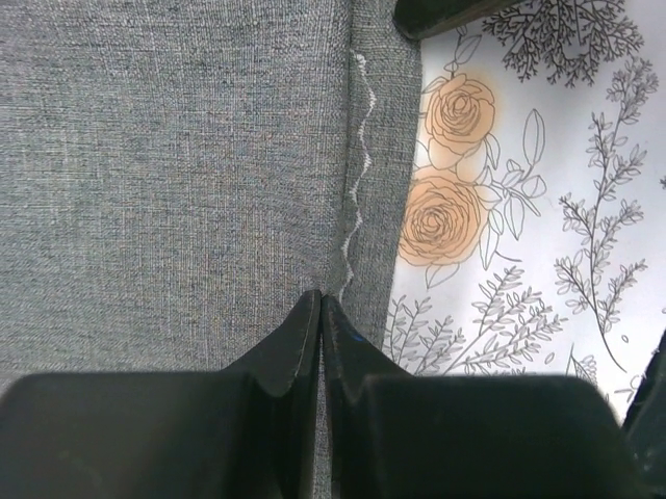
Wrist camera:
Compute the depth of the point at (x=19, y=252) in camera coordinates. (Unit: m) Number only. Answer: 0.161
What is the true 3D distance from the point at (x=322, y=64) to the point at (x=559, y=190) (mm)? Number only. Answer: 105
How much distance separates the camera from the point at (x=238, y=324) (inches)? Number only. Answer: 6.5
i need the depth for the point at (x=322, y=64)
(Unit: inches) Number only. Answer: 5.4
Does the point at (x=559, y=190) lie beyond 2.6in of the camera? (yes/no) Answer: Yes
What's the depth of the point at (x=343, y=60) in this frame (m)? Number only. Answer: 0.138
